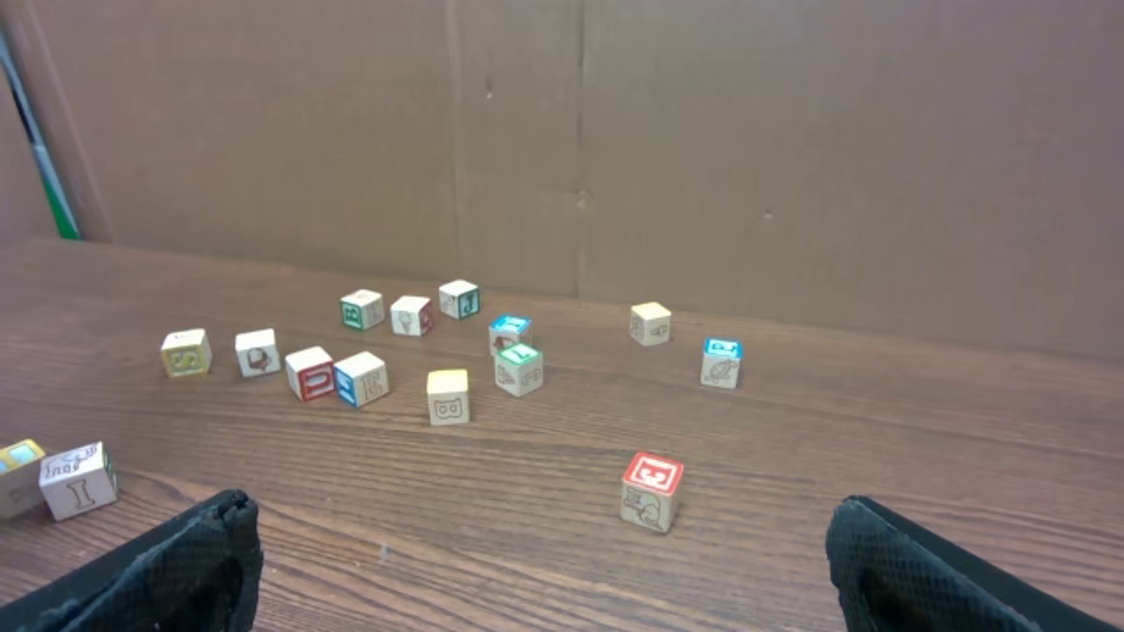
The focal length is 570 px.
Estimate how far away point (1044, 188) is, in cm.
48.8
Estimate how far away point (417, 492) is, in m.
0.367
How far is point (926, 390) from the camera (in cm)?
47.7
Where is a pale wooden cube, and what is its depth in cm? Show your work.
Location: (76, 473)
Endpoints: (67, 451), (87, 511)
Size in the image = sqrt((87 - 67)^2 + (511 - 451)^2) = 63 px
Physical size: about 3.9 cm
Depth = focal length * physical size / size in the image = 570 * 3.9 / 63 = 35.3 cm
